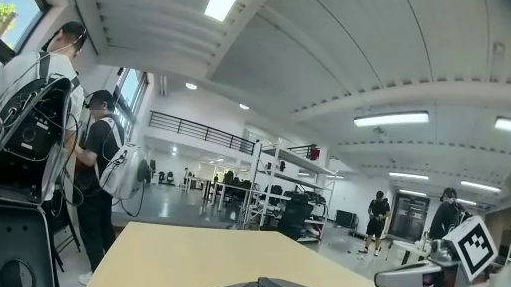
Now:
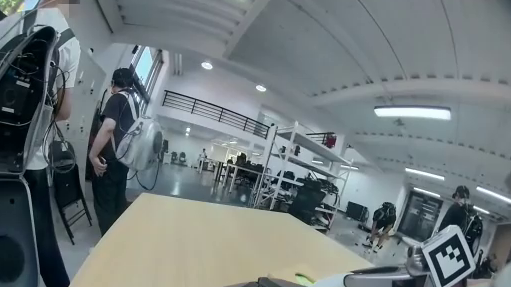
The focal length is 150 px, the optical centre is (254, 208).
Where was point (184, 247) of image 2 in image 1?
[174, 280]
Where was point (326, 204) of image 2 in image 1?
[315, 215]
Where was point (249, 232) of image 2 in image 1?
[238, 257]
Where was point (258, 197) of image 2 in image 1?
[247, 214]
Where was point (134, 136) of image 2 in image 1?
[118, 165]
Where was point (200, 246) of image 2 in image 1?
[190, 277]
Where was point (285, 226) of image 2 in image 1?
[274, 246]
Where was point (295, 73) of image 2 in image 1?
[276, 91]
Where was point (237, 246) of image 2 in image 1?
[227, 273]
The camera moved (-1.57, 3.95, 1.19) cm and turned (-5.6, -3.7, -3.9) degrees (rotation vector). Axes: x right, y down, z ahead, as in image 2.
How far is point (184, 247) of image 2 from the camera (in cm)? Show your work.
In image 1: (174, 280)
Lens distortion: too large to triangulate
Estimated depth ≈ 39.0 cm
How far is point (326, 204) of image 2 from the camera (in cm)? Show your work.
In image 1: (315, 215)
Lens distortion: small
With the camera's turn undone = (315, 215) rotated by (5.6, 3.7, 3.9) degrees = (326, 205)
Shift in y = 205 − 204 = 1 px, too small to triangulate
Estimated depth ≈ 336.6 cm
